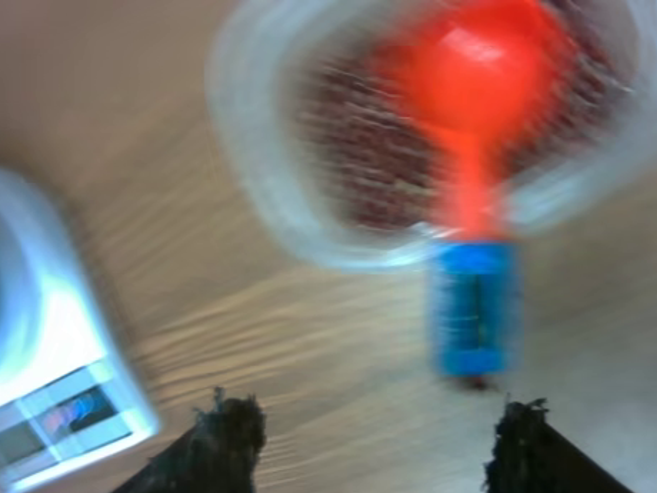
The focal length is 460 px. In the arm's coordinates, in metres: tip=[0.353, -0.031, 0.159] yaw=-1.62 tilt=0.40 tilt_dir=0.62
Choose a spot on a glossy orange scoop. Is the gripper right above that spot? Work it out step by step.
Glossy orange scoop: pixel (480, 63)
Spot straight below the gripper: (439, 325)
Error right in the image ~ 0.011 m
Error up in the image ~ 0.102 m
Image right, in the arm's axes = (cos(yaw), sin(yaw)) = (cos(-1.62), sin(-1.62)) = (-0.049, -0.999)
Image up, in the arm's axes = (-sin(yaw), cos(yaw)) = (0.999, -0.049)
Move = error right * image right + error up * image up = 0.011 * (-0.049, -0.999) + 0.102 * (0.999, -0.049) = (0.101, -0.016) m
Goal = tip + move = (0.353, -0.031) + (0.101, -0.016) = (0.454, -0.047) m
Distance to move = sqrt(0.101**2 + (-0.016)**2) = 0.102 m
Lined up (within 0.02 m)? 0.102 >= 0.02, so no
